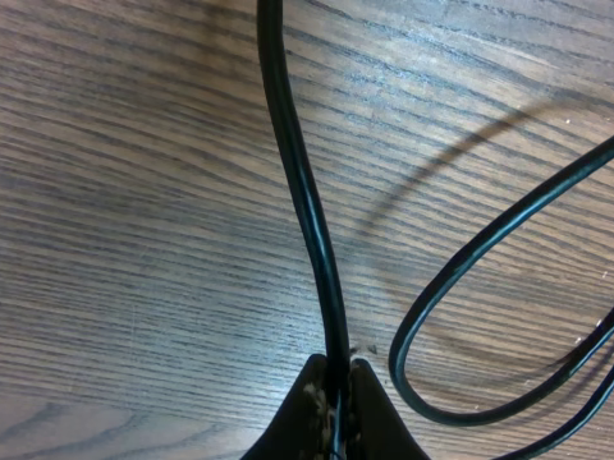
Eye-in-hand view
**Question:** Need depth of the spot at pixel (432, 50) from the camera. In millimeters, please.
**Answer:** It's 124 mm away.

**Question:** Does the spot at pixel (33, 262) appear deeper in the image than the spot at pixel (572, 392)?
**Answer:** Nope.

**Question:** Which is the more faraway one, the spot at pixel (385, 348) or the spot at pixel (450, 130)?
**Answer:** The spot at pixel (385, 348) is farther.

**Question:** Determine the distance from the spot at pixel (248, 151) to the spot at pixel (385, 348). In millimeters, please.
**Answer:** About 91 mm, straight-line.

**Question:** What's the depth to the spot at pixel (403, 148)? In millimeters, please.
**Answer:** I'd estimate 134 mm.

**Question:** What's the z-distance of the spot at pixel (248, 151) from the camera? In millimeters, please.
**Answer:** 134 mm.

